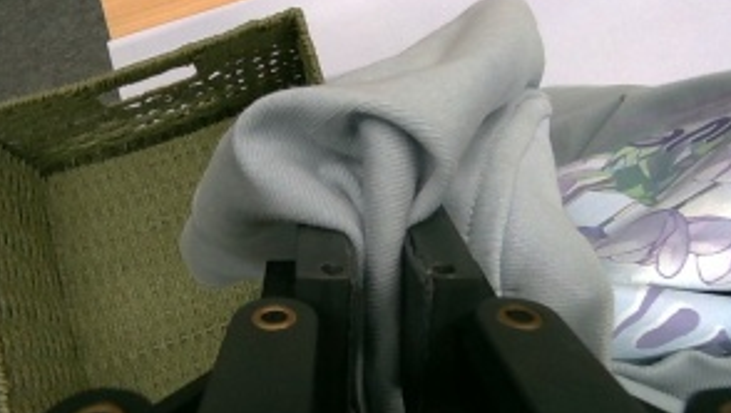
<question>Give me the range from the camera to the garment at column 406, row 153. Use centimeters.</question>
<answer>9.2 cm.</answer>
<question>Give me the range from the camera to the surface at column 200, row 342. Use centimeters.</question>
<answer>43.2 cm.</answer>
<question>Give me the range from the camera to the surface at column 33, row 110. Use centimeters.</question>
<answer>37.3 cm.</answer>
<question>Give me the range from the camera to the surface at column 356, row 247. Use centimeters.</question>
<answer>9.2 cm.</answer>
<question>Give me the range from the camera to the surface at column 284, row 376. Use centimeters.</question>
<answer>6.0 cm.</answer>
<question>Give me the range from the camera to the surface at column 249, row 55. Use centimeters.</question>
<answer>40.7 cm.</answer>
